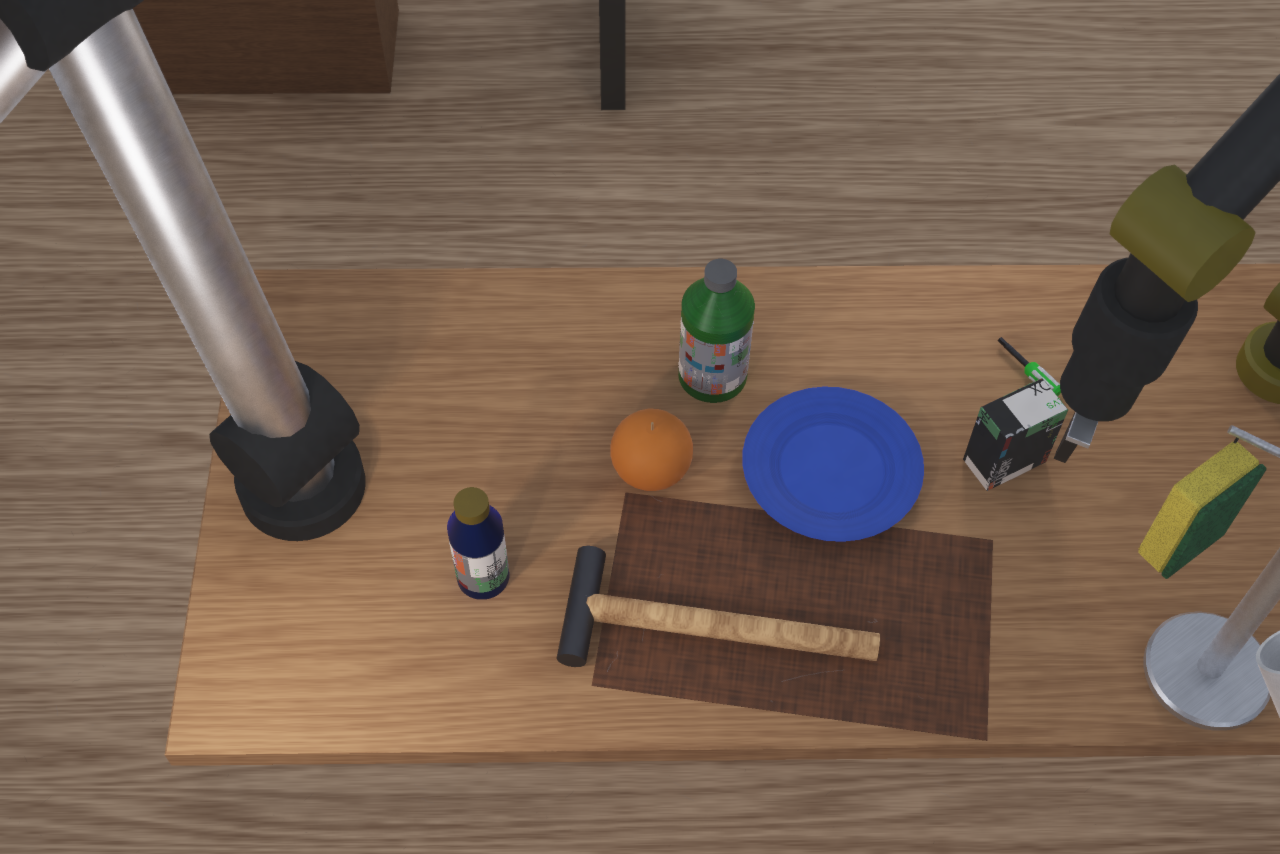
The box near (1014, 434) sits 4.8 ft from the camera.
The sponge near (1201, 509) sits 3.7 ft from the camera.
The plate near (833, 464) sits 5.0 ft from the camera.
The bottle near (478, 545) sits 4.5 ft from the camera.
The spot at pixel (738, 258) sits 9.1 ft from the camera.
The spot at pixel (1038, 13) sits 10.2 ft from the camera.
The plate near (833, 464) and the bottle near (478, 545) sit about 1.2 ft from each other.
